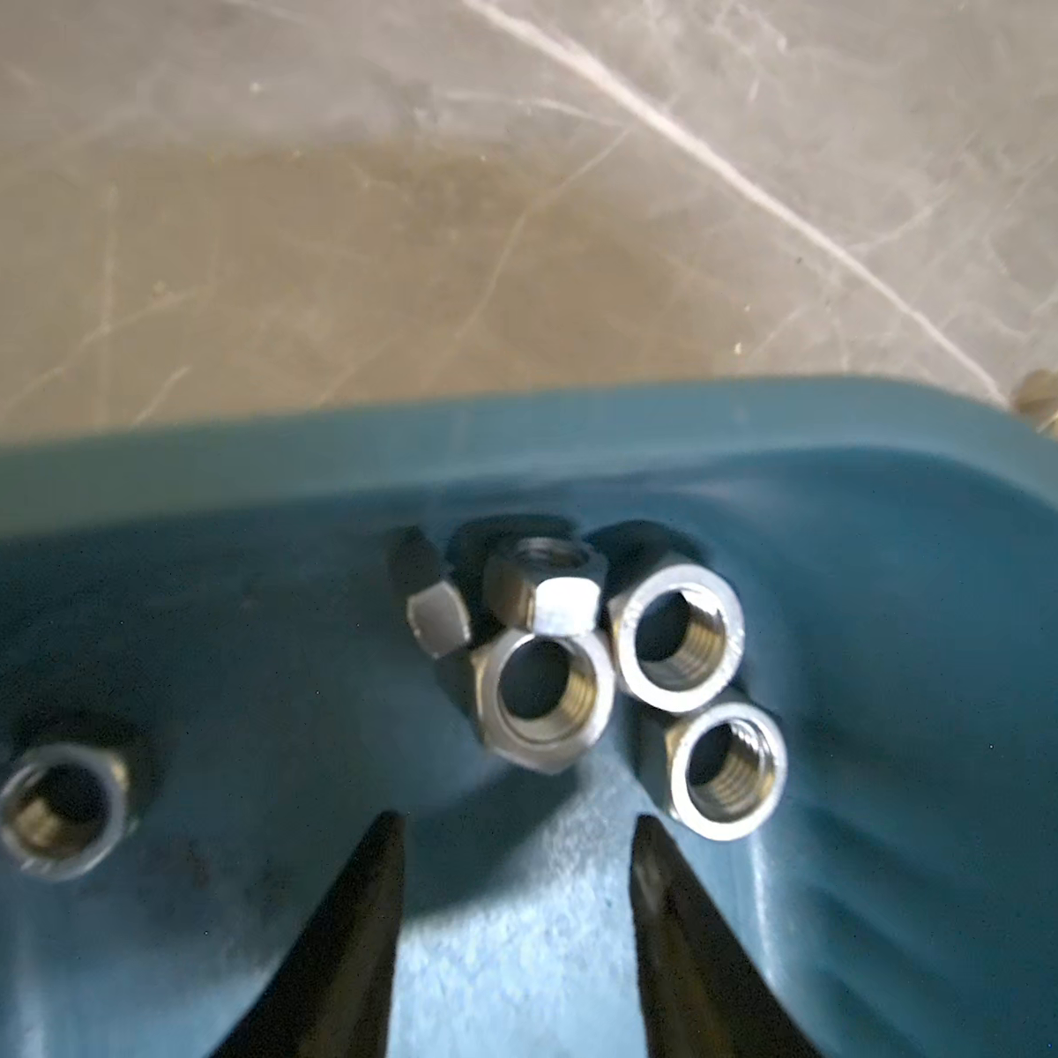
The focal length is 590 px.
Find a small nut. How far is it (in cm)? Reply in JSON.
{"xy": [541, 743], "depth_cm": 9.5}
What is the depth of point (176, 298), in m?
0.10
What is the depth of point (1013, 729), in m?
0.07
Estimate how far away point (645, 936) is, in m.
0.08
